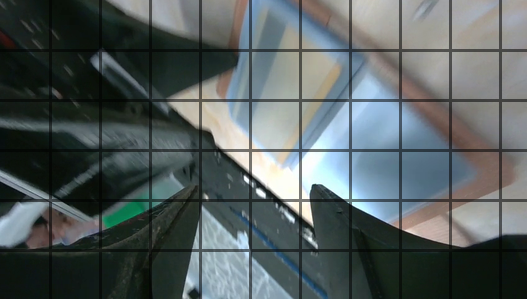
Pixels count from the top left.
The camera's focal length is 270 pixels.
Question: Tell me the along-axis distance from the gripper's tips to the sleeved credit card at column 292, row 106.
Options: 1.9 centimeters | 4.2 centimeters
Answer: 4.2 centimeters

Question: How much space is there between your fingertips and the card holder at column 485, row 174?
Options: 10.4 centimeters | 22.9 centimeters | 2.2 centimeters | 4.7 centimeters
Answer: 10.4 centimeters

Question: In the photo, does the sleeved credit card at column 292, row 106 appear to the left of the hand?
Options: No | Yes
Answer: No

